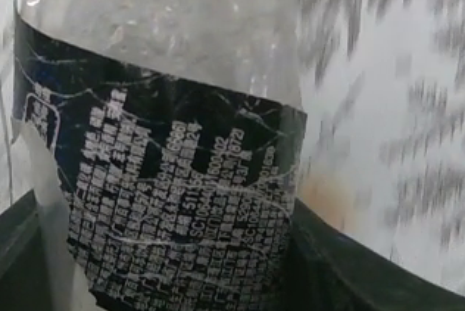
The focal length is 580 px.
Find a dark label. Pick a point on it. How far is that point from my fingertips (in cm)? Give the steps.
Where the fingertips would meet: pixel (168, 190), depth ~ 14.9 cm
Dark label: pixel (177, 167), depth ~ 8.9 cm
Ahead = object depth - fingertip depth = 8.9 - 14.9 = -6.0 cm
Right of the fingertips ~ 0.2 cm
Down from the fingertips ~ -1.1 cm
Straight-line distance = sqrt(ahead**2 + right**2 + down**2) = sqrt((-6.0)**2 + 0.2**2 + (-1.1)**2) = 6.1 cm
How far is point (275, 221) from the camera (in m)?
0.098
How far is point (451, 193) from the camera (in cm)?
15.8
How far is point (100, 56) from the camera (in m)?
0.087
